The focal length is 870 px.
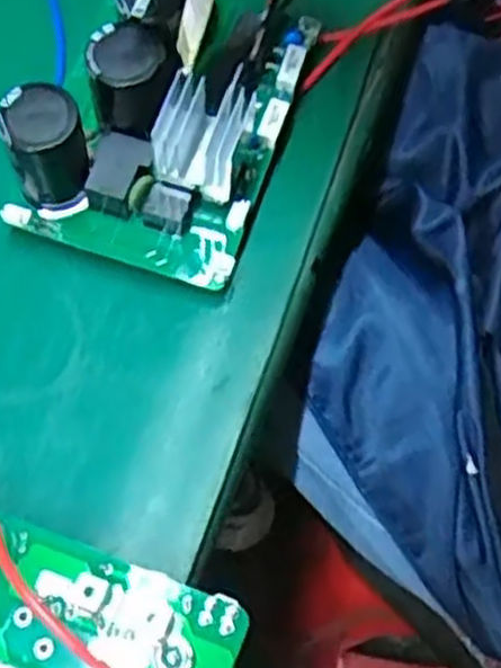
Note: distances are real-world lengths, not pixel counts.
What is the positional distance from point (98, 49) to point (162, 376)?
14.6 cm

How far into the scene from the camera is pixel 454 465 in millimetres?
463

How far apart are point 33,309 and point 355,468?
0.204m

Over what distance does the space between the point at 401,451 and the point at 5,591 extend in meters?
0.239

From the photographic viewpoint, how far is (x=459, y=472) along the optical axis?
46.3 centimetres

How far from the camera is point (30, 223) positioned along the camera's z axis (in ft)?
1.296

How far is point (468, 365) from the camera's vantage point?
18.80 inches

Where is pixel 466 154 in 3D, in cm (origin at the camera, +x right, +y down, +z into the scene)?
(12.7, -10.5, 51.8)

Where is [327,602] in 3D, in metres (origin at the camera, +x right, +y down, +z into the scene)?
(0.062, 0.218, 0.710)

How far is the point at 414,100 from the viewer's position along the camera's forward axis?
0.517 m

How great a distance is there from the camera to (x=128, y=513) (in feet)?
1.203

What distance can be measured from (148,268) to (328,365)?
5.06 inches

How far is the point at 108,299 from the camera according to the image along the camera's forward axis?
1.327 feet

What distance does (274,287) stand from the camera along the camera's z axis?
0.407m

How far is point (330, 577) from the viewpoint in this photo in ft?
2.254

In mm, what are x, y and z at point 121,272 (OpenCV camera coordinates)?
(-61, -29, 404)
